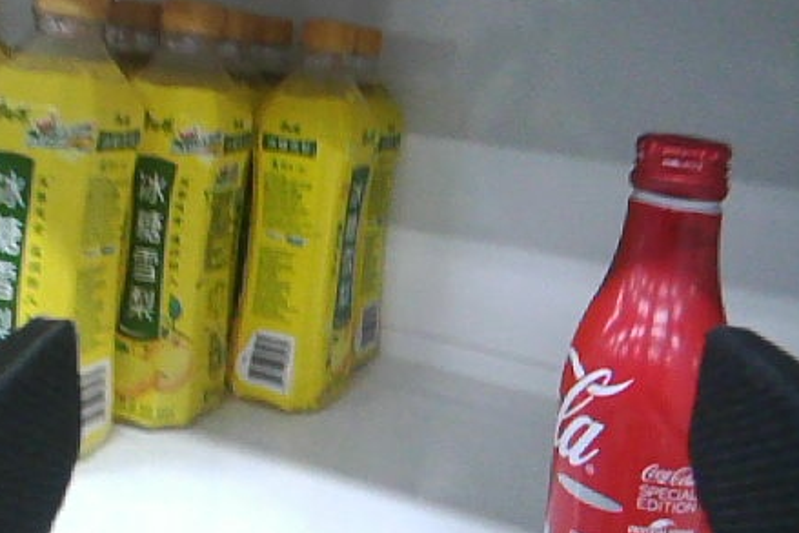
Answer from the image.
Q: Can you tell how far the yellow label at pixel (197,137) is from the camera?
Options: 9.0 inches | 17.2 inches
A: 17.2 inches
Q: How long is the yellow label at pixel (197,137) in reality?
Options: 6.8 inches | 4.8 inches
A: 6.8 inches
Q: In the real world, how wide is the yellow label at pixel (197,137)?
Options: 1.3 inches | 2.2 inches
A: 2.2 inches
